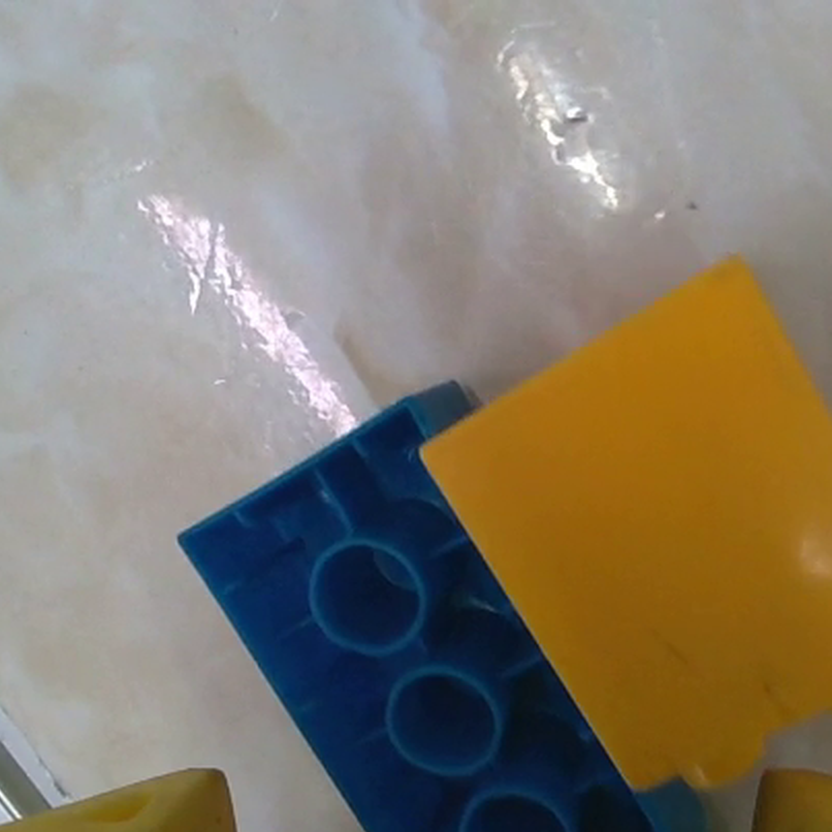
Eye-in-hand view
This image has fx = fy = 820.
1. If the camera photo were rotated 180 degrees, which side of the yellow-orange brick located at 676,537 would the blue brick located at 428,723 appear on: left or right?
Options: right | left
right
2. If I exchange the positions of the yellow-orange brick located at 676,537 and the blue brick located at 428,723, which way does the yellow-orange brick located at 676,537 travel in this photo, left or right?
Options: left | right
left
